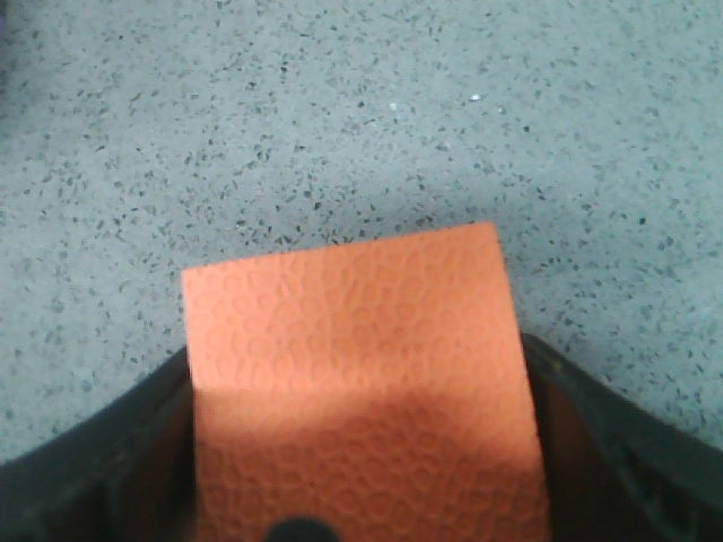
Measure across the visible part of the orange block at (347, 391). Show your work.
Real span ≈ 5.6 cm
Edges: (194, 400), (526, 381)
Span in pixels = √((526 − 194)² + (400 − 381)²) = 333 px
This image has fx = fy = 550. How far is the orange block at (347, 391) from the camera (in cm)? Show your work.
Depth = focal length × real span / span in pixels = 550 × 5.6 / 333 = 9.2 cm
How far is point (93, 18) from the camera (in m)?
0.193
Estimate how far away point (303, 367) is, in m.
0.094
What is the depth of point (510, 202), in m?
0.172
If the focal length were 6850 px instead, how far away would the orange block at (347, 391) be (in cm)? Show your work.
Depth = focal length × real span / span in pixels = 6850 × 5.6 / 333 = 115.2 cm
